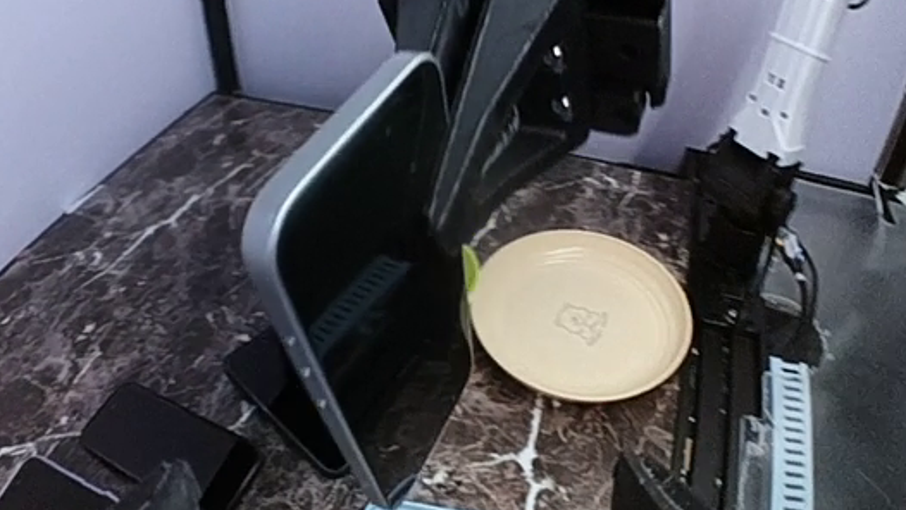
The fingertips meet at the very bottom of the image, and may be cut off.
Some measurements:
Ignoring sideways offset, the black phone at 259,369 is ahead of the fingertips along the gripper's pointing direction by 30.4 cm.
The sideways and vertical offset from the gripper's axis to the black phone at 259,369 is 11.6 cm to the left and 24.6 cm down.
